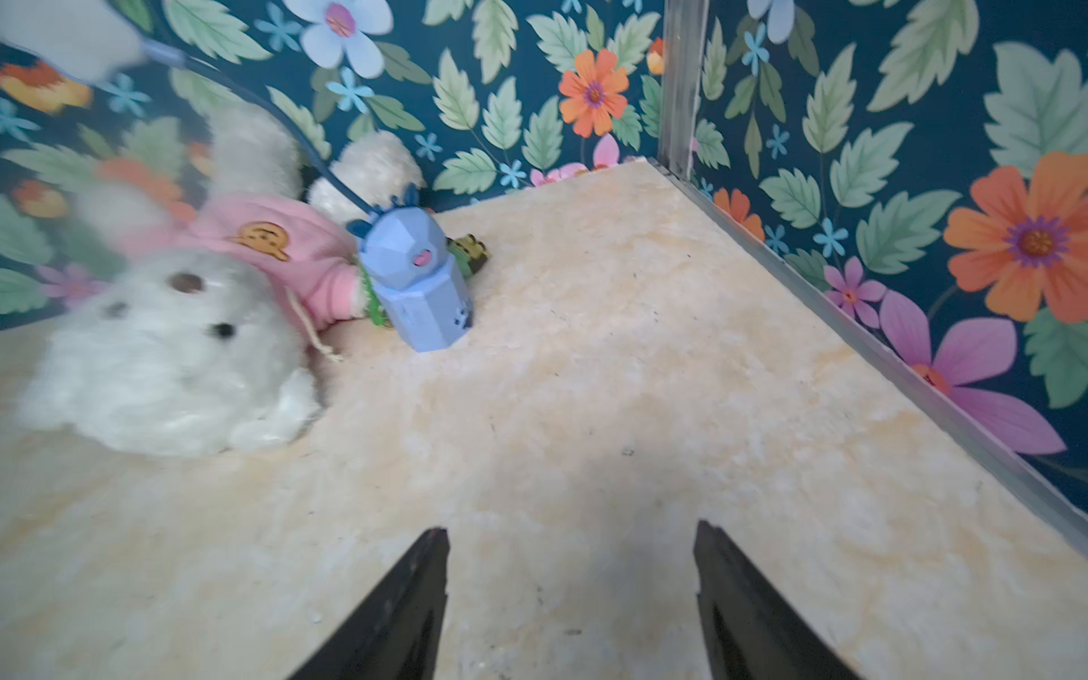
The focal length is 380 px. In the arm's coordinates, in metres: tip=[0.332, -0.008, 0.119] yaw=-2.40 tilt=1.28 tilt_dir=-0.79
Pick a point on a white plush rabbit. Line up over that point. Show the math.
White plush rabbit: pixel (165, 352)
Spot straight below the gripper: (596, 643)
Error right in the image: about -0.228 m
Error up in the image: about 0.111 m
Image right, in the arm's axes = (cos(yaw), sin(yaw)) = (cos(-2.40), sin(-2.40)) = (-0.737, -0.675)
Image up, in the arm's axes = (-sin(yaw), cos(yaw)) = (0.675, -0.737)
Move = error right * image right + error up * image up = -0.228 * (-0.737, -0.675) + 0.111 * (0.675, -0.737) = (0.243, 0.072) m
New position = tip + move = (0.332, -0.008) + (0.243, 0.072) = (0.575, 0.064) m
Distance to move = sqrt(0.243^2 + 0.072^2) = 0.253 m
Lined up already (within 0.02 m)? 0.253 >= 0.02, so no
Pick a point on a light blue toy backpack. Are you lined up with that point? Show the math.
Light blue toy backpack: pixel (417, 282)
Spot straight below the gripper: (596, 643)
Error right in the image: about -0.111 m
Error up in the image: about 0.187 m
Image right, in the arm's axes = (cos(yaw), sin(yaw)) = (cos(-2.40), sin(-2.40)) = (-0.737, -0.675)
Image up, in the arm's axes = (-sin(yaw), cos(yaw)) = (0.675, -0.737)
Move = error right * image right + error up * image up = -0.111 * (-0.737, -0.675) + 0.187 * (0.675, -0.737) = (0.208, -0.063) m
New position = tip + move = (0.332, -0.008) + (0.208, -0.063) = (0.540, -0.071) m
Distance to move = sqrt(0.208^2 + (-0.063)^2) = 0.217 m
Lined up (within 0.02 m)? 0.217 >= 0.02, so no
